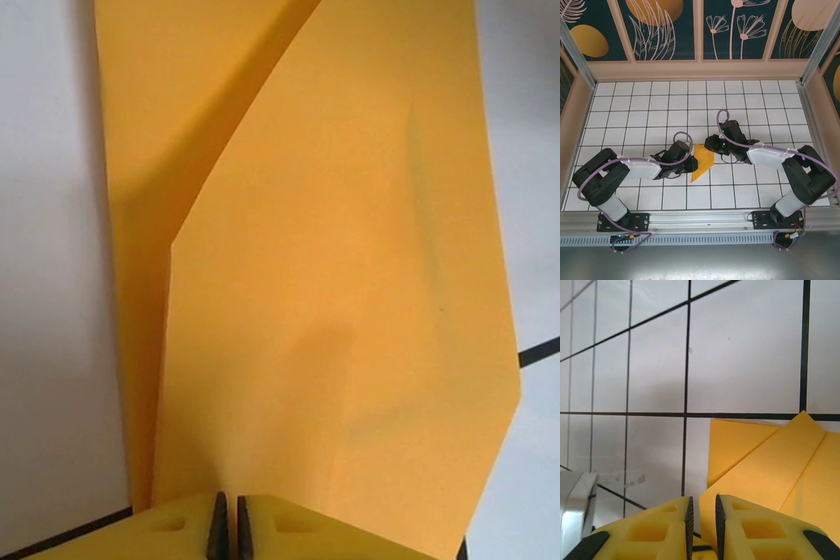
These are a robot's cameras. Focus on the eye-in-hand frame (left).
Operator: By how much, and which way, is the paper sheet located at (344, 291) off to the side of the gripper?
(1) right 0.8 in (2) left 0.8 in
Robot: 1
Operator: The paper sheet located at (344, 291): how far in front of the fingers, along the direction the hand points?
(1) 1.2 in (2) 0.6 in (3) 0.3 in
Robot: 1
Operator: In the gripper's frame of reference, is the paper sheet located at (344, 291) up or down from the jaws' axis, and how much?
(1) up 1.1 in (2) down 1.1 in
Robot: 1
